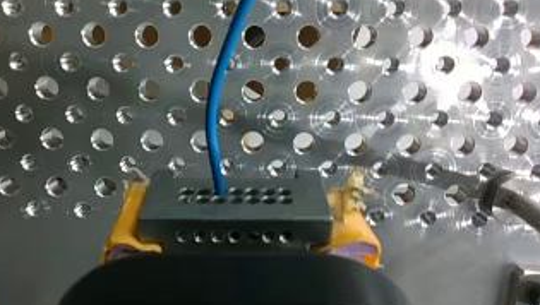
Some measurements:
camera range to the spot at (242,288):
0.079 meters
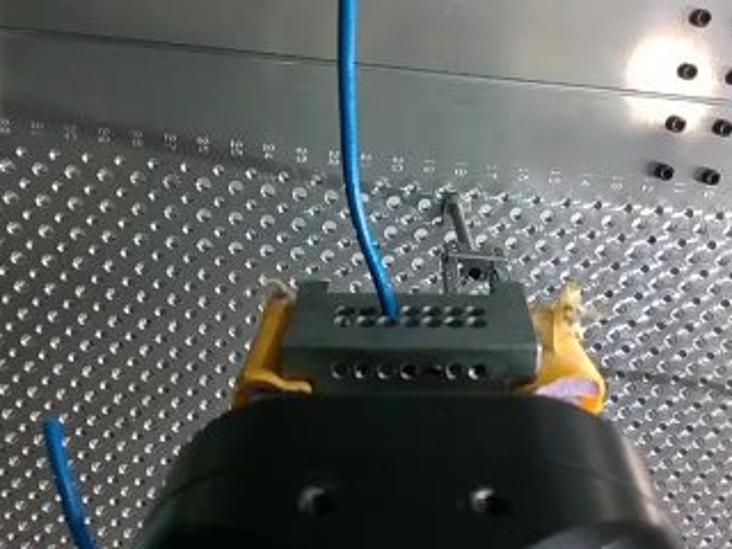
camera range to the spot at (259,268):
0.456 meters
